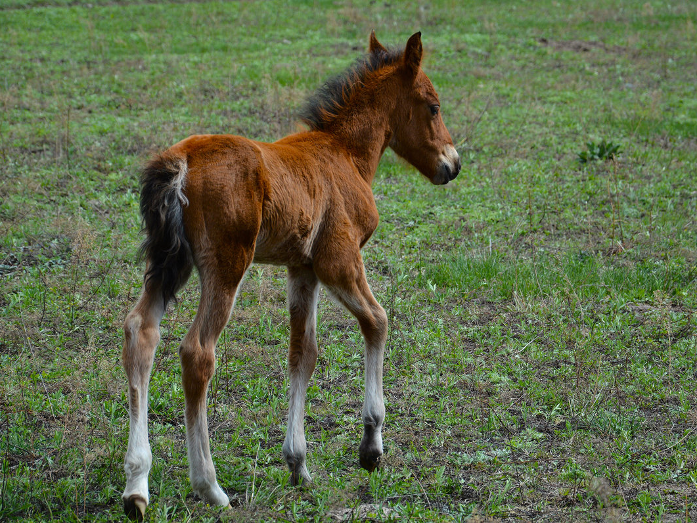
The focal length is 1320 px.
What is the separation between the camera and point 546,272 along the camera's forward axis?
11.7m

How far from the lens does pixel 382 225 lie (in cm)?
1403

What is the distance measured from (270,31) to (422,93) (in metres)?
21.8

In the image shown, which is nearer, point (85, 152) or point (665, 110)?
point (85, 152)

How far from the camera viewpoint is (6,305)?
33.7 ft

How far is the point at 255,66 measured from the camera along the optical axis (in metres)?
24.4

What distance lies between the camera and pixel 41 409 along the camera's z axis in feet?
25.8

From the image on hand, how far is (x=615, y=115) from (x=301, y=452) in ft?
50.1

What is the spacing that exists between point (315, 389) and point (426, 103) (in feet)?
6.67

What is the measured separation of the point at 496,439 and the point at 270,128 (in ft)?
35.9

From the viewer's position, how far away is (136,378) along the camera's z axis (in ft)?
19.6

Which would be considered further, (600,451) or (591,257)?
(591,257)

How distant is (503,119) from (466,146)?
2510mm

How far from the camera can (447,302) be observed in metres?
11.2

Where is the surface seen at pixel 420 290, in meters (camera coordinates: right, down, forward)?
(0.62, 0.25, 11.48)

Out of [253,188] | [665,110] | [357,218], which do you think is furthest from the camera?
[665,110]

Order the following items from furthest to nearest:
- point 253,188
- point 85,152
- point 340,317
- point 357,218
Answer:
1. point 85,152
2. point 340,317
3. point 357,218
4. point 253,188

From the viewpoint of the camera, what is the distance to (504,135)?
1962cm

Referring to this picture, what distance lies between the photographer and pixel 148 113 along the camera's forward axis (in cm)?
1959

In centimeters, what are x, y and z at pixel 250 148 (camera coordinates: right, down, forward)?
(-49, -57, 661)

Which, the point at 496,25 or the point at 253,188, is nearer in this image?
the point at 253,188

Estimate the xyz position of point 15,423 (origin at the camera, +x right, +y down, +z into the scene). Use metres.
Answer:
(-1.90, 0.92, 7.52)

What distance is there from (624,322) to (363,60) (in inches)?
130
